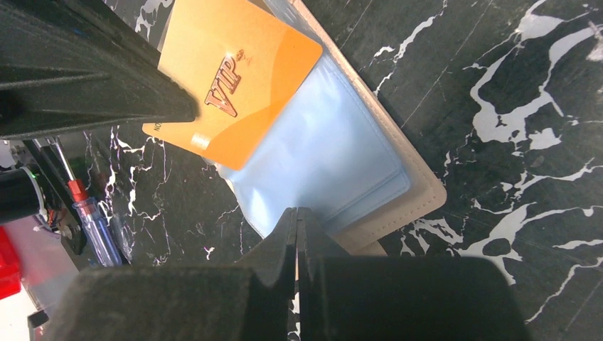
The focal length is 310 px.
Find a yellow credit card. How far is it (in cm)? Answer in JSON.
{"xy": [237, 57], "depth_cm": 12.5}
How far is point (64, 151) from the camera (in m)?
0.335
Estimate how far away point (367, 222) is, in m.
0.137
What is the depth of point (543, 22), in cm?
8.8
